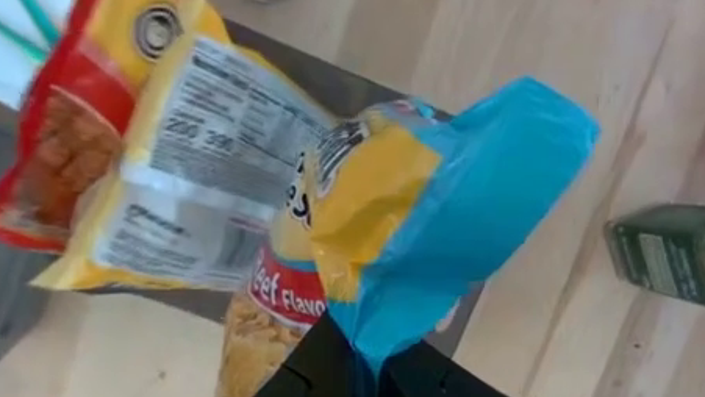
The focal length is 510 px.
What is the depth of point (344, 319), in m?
0.081
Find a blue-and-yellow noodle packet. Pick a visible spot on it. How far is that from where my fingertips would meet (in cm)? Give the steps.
Where the fingertips would meet: at (346, 318), depth ≈ 11.0 cm
Blue-and-yellow noodle packet: at (422, 210), depth ≈ 7.4 cm
Ahead = object depth - fingertip depth = 7.4 - 11.0 = -3.6 cm
Right of the fingertips ≈ 0.8 cm
Down from the fingertips ≈ -2.2 cm
Straight-line distance = √(ahead² + right² + down²) = √((-3.6)² + 0.8² + (-2.2)²) = 4.3 cm
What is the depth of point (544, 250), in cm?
32.0
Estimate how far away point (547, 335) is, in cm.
32.6
